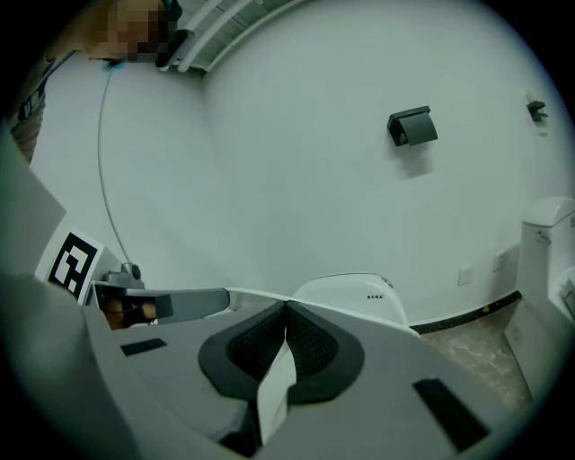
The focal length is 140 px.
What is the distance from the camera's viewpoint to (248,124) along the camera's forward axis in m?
0.73

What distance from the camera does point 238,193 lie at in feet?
2.96

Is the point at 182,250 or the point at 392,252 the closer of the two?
the point at 392,252

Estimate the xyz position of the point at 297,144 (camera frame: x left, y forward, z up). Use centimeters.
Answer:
(-5.4, 62.5, 45.2)

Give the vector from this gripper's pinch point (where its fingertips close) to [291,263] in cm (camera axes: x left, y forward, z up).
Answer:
(-3.3, 71.4, -14.4)

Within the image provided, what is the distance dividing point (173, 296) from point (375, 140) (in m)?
0.75

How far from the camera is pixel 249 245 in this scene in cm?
96.8

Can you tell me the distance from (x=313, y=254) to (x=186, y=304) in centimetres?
67.8

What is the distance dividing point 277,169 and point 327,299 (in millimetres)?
679

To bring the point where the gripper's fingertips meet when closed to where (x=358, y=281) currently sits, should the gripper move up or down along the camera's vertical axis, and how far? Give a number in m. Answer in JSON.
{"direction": "down", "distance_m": 0.096}

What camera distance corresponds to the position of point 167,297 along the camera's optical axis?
9.0 cm

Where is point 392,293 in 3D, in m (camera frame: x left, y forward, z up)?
(-0.295, 0.306, -0.174)

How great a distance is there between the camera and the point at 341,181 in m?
0.57

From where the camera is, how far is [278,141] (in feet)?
2.21

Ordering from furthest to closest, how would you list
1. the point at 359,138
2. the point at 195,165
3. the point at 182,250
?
1. the point at 195,165
2. the point at 182,250
3. the point at 359,138

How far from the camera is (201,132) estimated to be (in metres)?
0.84

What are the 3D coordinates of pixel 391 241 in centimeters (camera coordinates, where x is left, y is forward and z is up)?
(-46.9, 52.3, -4.2)

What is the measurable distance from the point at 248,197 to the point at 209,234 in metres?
0.35

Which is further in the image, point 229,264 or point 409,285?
point 229,264

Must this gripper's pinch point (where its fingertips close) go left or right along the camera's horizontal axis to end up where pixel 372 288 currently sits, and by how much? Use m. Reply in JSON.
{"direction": "right", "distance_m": 0.250}

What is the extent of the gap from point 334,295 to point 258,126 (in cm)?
97.0

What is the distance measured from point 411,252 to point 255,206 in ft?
2.91

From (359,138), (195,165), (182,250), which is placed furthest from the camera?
(195,165)

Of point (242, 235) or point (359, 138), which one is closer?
point (359, 138)

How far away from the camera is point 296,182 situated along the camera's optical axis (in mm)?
681

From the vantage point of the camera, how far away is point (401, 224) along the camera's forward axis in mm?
487

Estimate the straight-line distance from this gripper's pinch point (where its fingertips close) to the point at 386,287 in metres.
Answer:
0.38
